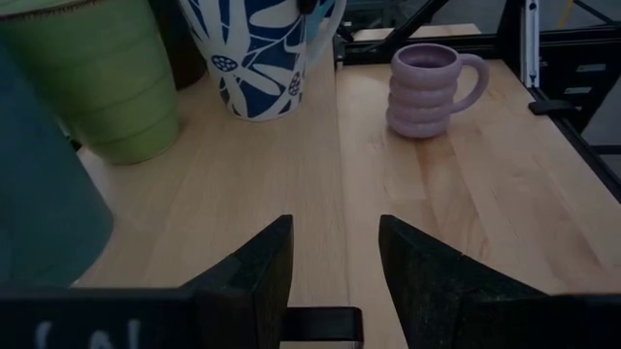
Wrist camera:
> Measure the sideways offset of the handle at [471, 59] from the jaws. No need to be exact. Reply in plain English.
19 centimetres right or so.
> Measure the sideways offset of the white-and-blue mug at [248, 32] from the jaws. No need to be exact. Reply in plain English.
5 centimetres left or so.
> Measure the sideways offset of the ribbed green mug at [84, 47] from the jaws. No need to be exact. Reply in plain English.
13 centimetres left or so.
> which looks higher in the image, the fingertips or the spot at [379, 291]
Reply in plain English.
In the image, the fingertips appear higher than the spot at [379, 291].
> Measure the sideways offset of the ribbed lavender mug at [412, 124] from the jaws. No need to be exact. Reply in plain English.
12 centimetres right or so.
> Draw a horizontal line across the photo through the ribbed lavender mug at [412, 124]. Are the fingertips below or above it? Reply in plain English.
In the photo, the fingertips are below the ribbed lavender mug at [412, 124].
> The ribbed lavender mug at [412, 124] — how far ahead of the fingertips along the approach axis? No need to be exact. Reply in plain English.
The ribbed lavender mug at [412, 124] is 32 centimetres ahead.
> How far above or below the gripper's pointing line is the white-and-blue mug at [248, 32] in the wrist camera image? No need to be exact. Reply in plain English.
The white-and-blue mug at [248, 32] is 7 centimetres up.
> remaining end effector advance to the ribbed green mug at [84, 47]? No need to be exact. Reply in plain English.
Around 8 centimetres to go.
